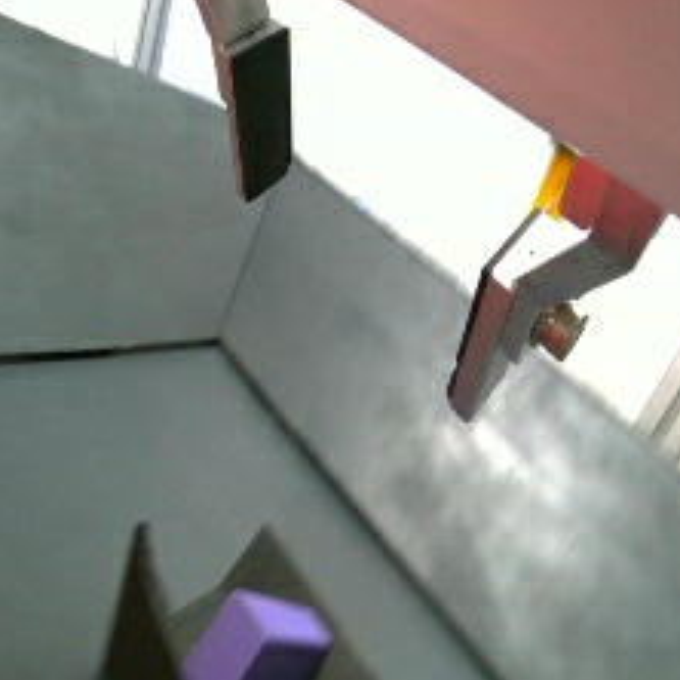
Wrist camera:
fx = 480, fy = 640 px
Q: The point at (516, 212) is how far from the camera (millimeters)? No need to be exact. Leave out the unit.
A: 562
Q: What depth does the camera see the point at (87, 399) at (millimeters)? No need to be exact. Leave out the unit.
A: 366
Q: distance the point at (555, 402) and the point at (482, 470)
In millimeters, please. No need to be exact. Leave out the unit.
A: 84
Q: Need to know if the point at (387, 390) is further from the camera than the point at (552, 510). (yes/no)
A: yes
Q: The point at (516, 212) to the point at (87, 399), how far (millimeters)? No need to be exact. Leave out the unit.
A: 469
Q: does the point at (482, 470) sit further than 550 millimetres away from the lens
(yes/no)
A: no
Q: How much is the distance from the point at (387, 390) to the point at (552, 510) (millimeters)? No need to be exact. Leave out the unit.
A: 159
